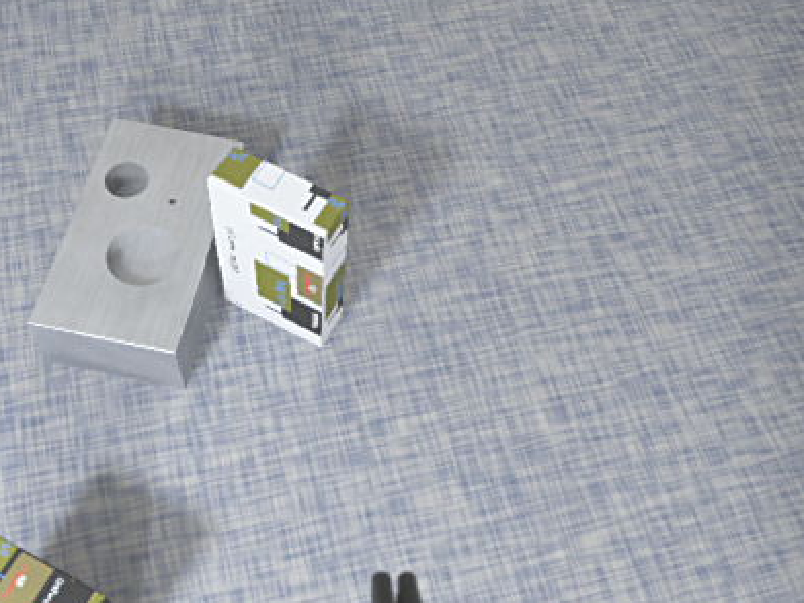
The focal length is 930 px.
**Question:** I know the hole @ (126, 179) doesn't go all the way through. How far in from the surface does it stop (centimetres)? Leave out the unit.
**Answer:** 2

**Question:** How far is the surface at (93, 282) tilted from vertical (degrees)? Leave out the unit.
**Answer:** 90

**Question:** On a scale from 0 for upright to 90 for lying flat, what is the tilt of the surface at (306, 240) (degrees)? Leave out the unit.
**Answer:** 1

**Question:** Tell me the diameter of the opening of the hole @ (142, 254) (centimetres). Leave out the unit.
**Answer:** 4

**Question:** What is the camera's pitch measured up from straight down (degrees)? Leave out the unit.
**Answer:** 31

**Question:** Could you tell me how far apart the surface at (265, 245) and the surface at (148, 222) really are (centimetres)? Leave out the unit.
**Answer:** 9

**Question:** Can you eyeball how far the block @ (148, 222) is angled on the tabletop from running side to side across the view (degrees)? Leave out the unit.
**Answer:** 80

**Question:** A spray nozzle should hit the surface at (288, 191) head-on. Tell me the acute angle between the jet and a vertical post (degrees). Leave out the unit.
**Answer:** 0

